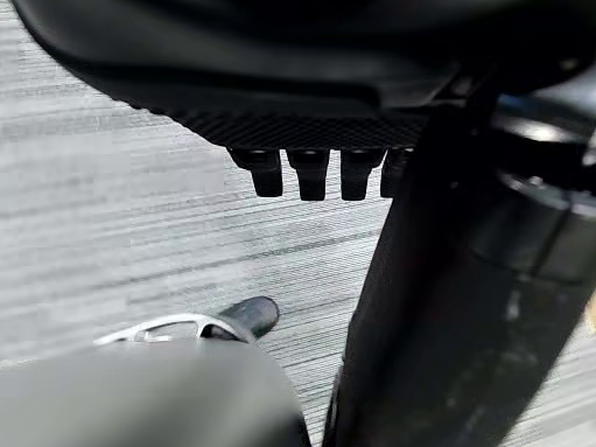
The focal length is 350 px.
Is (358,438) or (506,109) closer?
(506,109)

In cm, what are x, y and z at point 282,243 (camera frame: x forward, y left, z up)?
(64.2, 2.6, -3.6)

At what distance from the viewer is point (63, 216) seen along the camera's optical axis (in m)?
0.62

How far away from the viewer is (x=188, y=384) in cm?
13.0

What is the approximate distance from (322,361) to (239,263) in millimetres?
224

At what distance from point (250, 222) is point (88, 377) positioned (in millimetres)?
504

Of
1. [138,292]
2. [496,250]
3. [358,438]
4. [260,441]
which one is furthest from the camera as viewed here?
[138,292]

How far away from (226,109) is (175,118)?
0.01 meters

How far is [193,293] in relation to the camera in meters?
0.61

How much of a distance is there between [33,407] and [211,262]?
53.9cm

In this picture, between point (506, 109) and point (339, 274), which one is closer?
point (506, 109)

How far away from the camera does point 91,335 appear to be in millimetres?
585

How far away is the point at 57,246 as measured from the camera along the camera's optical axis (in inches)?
23.91

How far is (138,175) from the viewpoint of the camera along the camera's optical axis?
64.0cm

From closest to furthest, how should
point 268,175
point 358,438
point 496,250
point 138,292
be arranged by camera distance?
1. point 496,250
2. point 358,438
3. point 268,175
4. point 138,292

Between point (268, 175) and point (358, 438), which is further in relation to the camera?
point (268, 175)

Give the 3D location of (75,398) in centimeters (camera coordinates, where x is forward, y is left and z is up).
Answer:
(12.5, 7.4, -5.9)

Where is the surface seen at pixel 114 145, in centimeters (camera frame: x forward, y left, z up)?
(64.8, 30.8, 13.1)

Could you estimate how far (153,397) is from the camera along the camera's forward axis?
0.13 metres

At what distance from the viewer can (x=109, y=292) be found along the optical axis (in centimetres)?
59.9

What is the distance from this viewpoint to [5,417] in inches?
3.15

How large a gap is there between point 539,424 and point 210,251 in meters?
0.71
